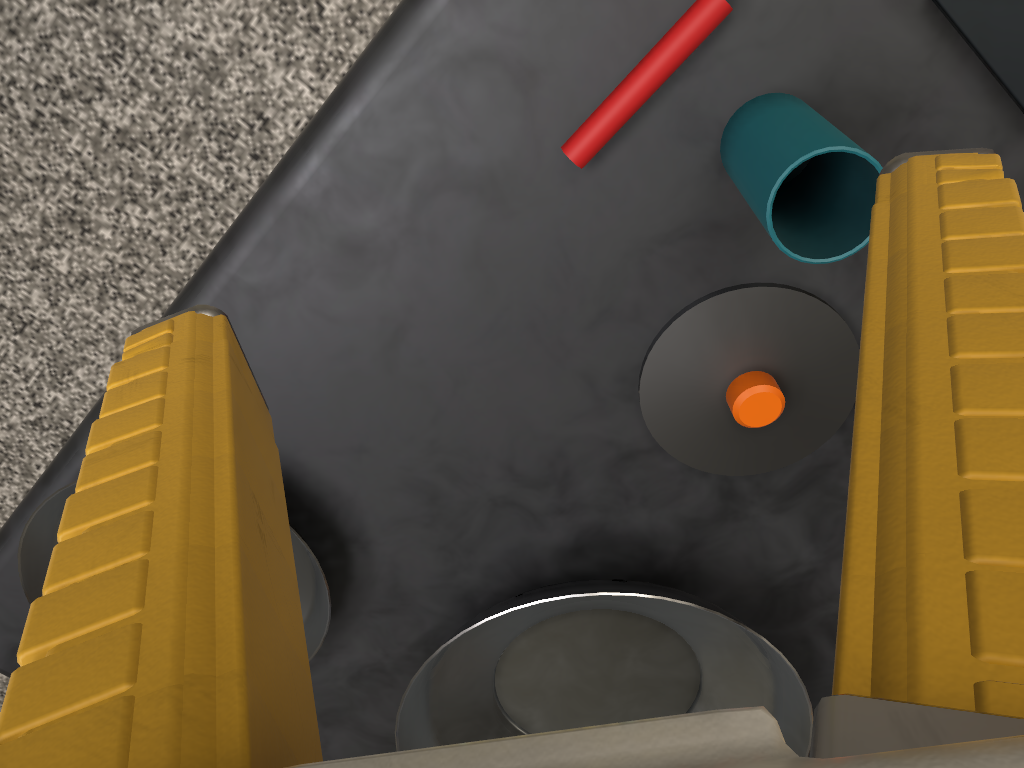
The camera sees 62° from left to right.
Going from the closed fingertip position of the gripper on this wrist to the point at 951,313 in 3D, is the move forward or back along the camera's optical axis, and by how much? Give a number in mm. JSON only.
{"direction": "back", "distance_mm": 66}

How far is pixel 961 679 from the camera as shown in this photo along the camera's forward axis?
61 millimetres

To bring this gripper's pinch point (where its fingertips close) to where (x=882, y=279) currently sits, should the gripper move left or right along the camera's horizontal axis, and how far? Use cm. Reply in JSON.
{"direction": "right", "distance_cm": 4.3}

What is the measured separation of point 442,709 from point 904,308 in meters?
0.85

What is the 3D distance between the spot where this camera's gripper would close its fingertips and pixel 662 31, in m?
0.47

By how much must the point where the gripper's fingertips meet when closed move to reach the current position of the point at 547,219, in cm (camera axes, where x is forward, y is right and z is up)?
(47.8, 2.0, 10.7)

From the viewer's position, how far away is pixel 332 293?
26.74 inches

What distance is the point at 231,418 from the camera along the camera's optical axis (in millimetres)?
127

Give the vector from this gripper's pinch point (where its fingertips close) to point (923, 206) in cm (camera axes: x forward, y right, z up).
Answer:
(-3.9, 5.5, 1.0)

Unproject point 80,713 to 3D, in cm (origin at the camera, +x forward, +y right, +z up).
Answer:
(7.8, -3.9, -3.0)

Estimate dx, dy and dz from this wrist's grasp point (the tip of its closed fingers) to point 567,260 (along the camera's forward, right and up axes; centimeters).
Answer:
(49.4, 3.6, 7.9)

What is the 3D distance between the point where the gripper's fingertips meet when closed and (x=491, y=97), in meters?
0.47

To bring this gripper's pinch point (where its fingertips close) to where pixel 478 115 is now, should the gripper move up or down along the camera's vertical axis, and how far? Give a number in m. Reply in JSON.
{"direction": "up", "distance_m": 0.173}

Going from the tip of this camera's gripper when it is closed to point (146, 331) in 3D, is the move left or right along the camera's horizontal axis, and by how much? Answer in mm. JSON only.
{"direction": "left", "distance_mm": 75}

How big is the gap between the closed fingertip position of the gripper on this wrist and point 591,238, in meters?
0.50

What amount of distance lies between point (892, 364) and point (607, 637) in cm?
80.5

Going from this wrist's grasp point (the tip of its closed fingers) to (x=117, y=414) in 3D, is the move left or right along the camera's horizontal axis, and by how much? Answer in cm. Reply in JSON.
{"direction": "left", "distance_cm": 6.7}

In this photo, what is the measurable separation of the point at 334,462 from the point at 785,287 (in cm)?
40.8

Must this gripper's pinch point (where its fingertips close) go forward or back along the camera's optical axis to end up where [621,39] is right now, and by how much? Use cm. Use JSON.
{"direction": "forward", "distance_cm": 41.3}

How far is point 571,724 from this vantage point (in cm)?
92.7
